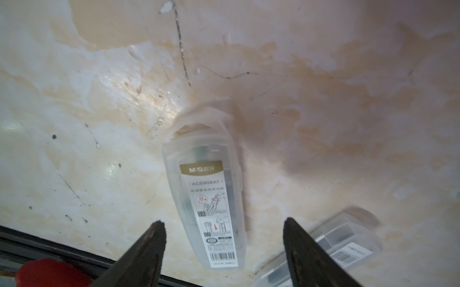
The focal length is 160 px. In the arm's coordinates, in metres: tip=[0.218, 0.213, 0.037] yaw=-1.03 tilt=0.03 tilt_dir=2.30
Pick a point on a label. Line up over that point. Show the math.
Label: at (211, 201)
Going straight down, the gripper lands at: (226, 211)
Error right in the picture ≈ -0.010 m
Error up in the picture ≈ 0.008 m
Picture right, in the arm's axes = (cos(yaw), sin(yaw)) = (cos(-1.03), sin(-1.03)) = (0.515, -0.857)
Picture up, in the arm's axes = (-sin(yaw), cos(yaw)) = (0.857, 0.515)
Move = error right * picture right + error up * picture up = -0.010 * (0.515, -0.857) + 0.008 * (0.857, 0.515) = (0.002, 0.013) m
Target = tip + move = (0.218, 0.213) + (0.002, 0.013) = (0.220, 0.226) m
Distance to move = sqrt(0.002^2 + 0.013^2) = 0.013 m
Already lined up (within 0.02 m)? 0.013 < 0.02, so yes
